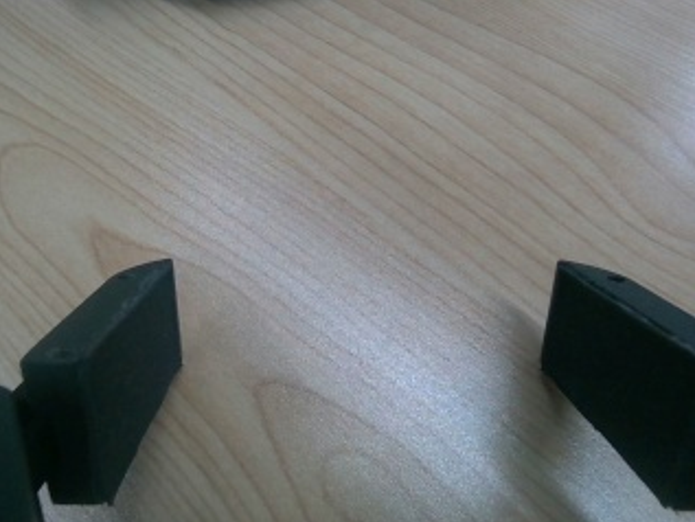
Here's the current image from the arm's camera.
From where the picture was taken, point (255, 332) is about one hundred four millimetres away.
Measured from the camera, point (257, 191) is one hundred twenty-two millimetres away.
Comparing point (682, 400) with point (7, 286), the object at greater depth is point (7, 286).
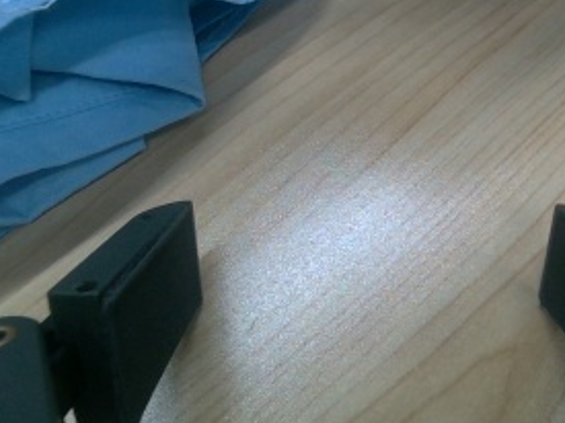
From where the picture was taken, point (457, 128) is about one hundred twenty-one millimetres away.
Measured from the camera, point (424, 259) is one hundred four millimetres away.
Comparing point (529, 19) with point (278, 368), the object at greater depth is point (529, 19).
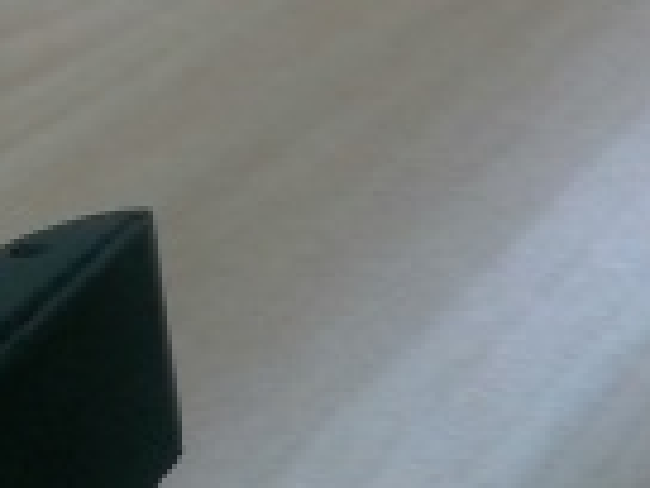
From where the picture was taken, point (518, 246) is about one hundred seventy-two millimetres away.
Measured from the camera, point (317, 98) is one hundred ninety-four millimetres away.
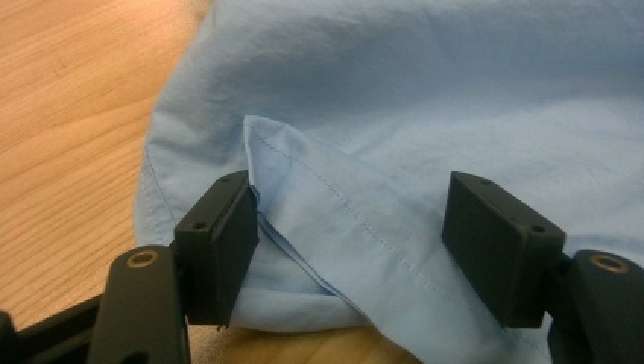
From where the picture was taken, point (143, 207) is about ninety-six millimetres away.
Measured from the camera, point (523, 307) is sixty-eight millimetres away.
